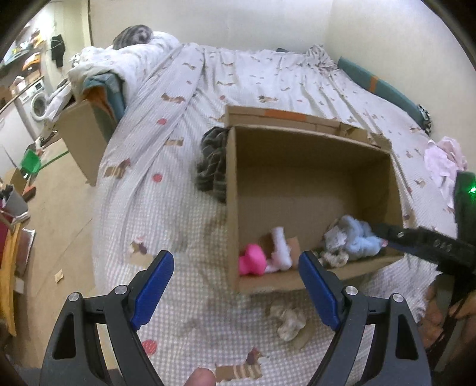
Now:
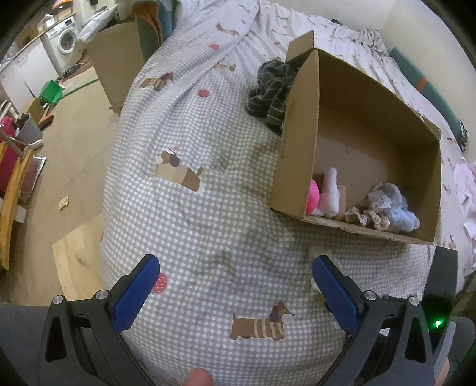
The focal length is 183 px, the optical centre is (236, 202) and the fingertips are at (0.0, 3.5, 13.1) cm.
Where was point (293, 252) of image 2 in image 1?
[252, 309]
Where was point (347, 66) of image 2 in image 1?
[266, 130]
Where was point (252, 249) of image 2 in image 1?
[216, 313]
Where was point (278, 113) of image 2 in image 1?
[222, 186]
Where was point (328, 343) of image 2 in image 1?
[309, 374]
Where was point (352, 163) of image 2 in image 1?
[301, 211]
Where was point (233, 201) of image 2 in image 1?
[194, 278]
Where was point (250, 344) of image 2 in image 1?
[232, 385]
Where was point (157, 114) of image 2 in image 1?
[122, 205]
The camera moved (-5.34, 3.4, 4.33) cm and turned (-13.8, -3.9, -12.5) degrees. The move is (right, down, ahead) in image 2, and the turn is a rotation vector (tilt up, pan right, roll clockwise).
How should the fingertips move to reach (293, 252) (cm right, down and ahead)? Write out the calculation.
Same point in image 1: (252, 309)
Lens distortion: too large to triangulate
Depth ≈ 19.6 cm
Right of the camera ≈ 6.5 cm
Down from the camera ≈ 5.7 cm
From the fingertips = (right, down, depth) - fingertips = (6.5, 5.7, 19.6) - (0.0, 3.5, 13.1) = (6.5, 2.2, 6.5) cm
Between the fingers? no
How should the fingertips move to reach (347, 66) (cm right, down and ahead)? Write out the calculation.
Same point in image 1: (266, 130)
Lens distortion: too large to triangulate
Depth ≈ 13.4 cm
Right of the camera ≈ 12.6 cm
Down from the camera ≈ -15.4 cm
From the fingertips = (right, down, depth) - fingertips = (12.6, -15.4, 13.4) - (0.0, 3.5, 13.1) = (12.6, -18.9, 0.3) cm
Between the fingers? no
